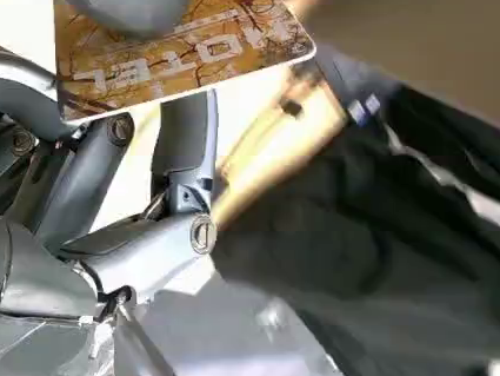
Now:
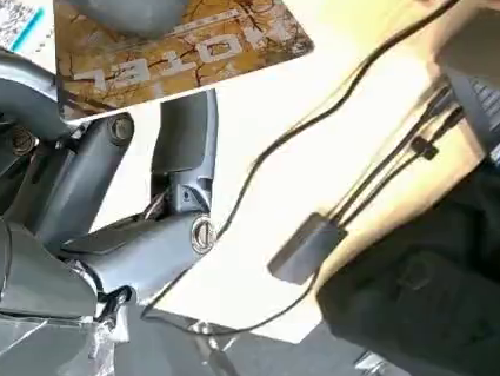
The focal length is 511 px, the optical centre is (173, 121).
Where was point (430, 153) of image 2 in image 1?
[296, 112]
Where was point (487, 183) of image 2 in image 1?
[351, 139]
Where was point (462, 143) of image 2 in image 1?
[326, 103]
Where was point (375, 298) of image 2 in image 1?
[257, 243]
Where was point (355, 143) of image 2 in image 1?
[234, 106]
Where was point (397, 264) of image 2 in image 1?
[275, 211]
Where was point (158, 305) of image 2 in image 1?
hidden
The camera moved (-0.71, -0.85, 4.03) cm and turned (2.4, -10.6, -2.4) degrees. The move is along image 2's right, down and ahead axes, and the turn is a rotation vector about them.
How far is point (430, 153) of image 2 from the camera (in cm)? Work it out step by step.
Same point in image 1: (296, 112)
Lens distortion: small
Corrected for the turn = (296, 112) rotated by (-2.4, 10.6, 2.4) degrees = (402, 141)
Disparity in x = 402 − 430 = -28 px
Pixels from centre = 402 − 173 = 229 px
Depth = (focal length × move right − pixels from centre × move ahead) ÷ disparity = (511 × (-0.71) − 229 × 4.03) ÷ (-28) = (-362.81 − 922.87) ÷ (-28) = -1285.68 ÷ (-28) = 45.9 cm
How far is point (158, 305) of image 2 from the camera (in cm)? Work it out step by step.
Same point in image 1: hidden, so can't triangulate
Depth by eye ≈ 42.6 cm
